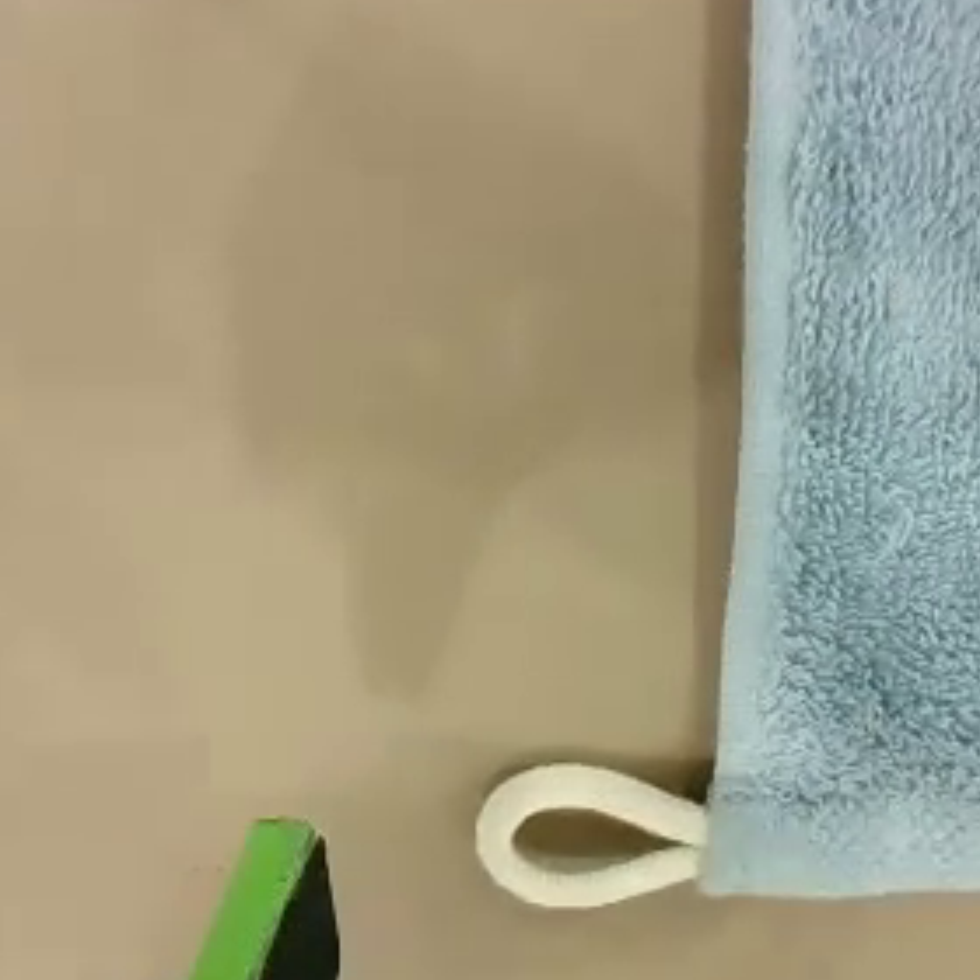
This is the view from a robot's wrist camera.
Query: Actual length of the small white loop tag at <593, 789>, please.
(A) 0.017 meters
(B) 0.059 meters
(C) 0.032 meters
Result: C
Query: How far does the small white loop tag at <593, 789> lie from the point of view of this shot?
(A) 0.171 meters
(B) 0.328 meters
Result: A
